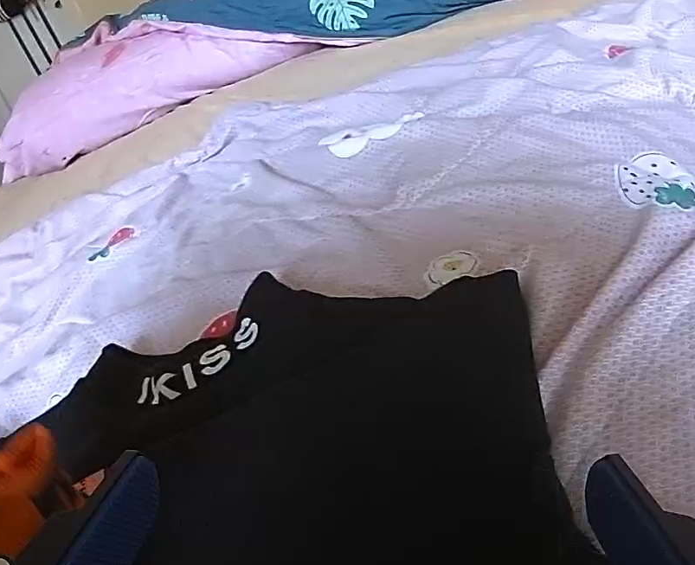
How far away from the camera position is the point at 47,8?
2.491m

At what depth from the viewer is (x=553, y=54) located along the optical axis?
18.60 inches

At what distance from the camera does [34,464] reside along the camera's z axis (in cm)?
15.6

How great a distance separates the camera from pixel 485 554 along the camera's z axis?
16.5 centimetres

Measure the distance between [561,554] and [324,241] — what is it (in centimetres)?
27.4

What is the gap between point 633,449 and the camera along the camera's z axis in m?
0.183

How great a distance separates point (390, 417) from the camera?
0.755 ft

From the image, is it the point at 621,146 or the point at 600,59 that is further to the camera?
the point at 600,59

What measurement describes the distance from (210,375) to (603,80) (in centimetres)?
40.0

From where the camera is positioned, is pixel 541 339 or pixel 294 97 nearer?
pixel 541 339

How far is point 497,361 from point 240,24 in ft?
2.937

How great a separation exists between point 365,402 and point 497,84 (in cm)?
33.9

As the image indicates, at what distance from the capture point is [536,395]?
207 millimetres

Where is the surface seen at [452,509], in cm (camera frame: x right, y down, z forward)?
(3.9, 8.5, 18.5)

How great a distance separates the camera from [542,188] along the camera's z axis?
32.8cm

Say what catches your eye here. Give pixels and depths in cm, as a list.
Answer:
- pale lilac bedspread (678, 281): 22.5 cm

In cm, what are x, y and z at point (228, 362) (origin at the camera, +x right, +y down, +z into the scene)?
(-7.1, 4.6, 30.5)

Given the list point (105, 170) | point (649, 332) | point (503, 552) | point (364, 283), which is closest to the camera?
point (503, 552)
